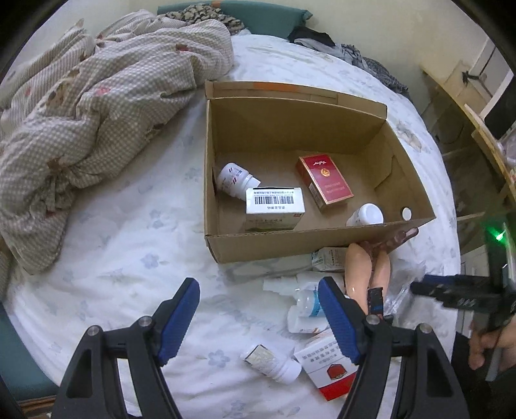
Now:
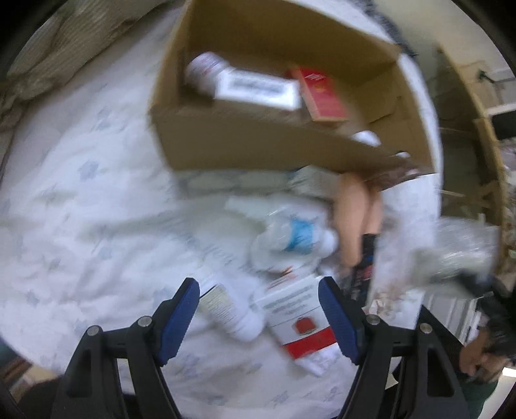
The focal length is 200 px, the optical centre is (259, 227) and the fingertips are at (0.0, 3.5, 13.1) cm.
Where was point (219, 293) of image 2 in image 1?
[262, 350]
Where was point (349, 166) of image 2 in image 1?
[355, 241]
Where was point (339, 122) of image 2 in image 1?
[346, 199]
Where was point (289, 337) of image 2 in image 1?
[323, 382]
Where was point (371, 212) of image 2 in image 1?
[377, 276]
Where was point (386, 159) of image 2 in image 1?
[383, 228]
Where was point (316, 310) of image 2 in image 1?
[343, 357]
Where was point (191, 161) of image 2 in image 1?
[234, 258]
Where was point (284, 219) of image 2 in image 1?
[309, 292]
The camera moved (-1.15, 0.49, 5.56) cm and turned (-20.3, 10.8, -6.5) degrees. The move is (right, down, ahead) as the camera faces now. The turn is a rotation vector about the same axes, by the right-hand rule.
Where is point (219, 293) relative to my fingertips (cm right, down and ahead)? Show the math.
In image 1: (262, 350)
Lens distortion: too large to triangulate
Depth by eye: about 13.6 cm
Right of the camera: about -2.9 cm
Down from the camera: about 4.8 cm
From the fingertips = (right, down, depth) - fingertips = (-2.9, 4.8, 13.6) - (0.0, 3.5, 13.1) = (-2.9, 1.3, 0.5) cm
Between the fingers? maybe
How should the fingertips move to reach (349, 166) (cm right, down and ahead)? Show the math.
In image 1: (355, 241)
Lens distortion: large, but it has little effect on this depth
Corrected for the turn = (355, 241) rotated by (20.3, -10.8, 6.5) degrees = (316, 179)
Disparity in x = 316 - 349 = -33 px
Pixels from centre = 316 - 259 = 57 px
Depth = (focal length * move right - pixels from centre * move ahead) / disparity = (200 * (-1.15) - 57 * 5.56) / (-33) = (-230 - 316.92) / (-33) = -546.92 / (-33) = 16.6 cm
Right of the camera: about 8.4 cm
Down from the camera: about -5.6 cm
From the fingertips = (right, down, depth) - fingertips = (8.4, -5.6, 16.6) - (0.0, 3.5, 13.1) = (8.4, -9.1, 3.5) cm
Between the fingers? no
